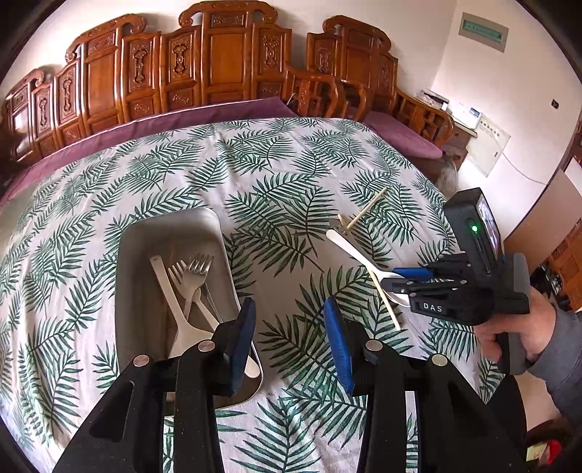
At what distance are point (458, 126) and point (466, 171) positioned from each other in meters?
0.46

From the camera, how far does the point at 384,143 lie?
1.947 ft

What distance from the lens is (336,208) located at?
357 millimetres

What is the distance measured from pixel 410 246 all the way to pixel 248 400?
0.32m

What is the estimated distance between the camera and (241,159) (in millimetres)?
415

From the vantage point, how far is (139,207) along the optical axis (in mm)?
301

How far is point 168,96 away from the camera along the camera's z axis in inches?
32.83

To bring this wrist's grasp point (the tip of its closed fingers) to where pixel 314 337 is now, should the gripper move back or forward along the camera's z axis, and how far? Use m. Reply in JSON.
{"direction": "forward", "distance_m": 0.094}

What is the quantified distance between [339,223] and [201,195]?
22.3 cm

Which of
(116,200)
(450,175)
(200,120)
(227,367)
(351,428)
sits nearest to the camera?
(227,367)

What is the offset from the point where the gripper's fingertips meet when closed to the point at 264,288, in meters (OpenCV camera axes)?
(-0.029, 0.012, 0.122)

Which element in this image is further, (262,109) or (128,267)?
(262,109)

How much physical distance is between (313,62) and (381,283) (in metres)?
1.32

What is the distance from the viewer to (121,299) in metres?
0.17

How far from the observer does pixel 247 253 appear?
0.28 m

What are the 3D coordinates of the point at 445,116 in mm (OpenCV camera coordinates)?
(901, -767, 902)

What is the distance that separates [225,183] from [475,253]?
36.1 centimetres

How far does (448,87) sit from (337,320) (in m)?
2.20

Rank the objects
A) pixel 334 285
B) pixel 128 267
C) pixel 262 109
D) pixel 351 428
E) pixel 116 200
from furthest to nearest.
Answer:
pixel 262 109, pixel 116 200, pixel 334 285, pixel 128 267, pixel 351 428

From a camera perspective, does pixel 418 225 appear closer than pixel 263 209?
No

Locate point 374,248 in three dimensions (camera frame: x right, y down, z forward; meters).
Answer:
(0.124, 0.001, 0.314)

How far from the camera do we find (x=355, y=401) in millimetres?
183

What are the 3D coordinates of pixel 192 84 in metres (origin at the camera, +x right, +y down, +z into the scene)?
(-0.503, -0.838, 0.841)

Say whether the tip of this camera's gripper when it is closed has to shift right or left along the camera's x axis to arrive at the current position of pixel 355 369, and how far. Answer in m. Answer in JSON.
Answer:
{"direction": "right", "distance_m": 0.025}

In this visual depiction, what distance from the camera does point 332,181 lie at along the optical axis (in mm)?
404

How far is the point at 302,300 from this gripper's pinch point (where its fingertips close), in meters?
0.12
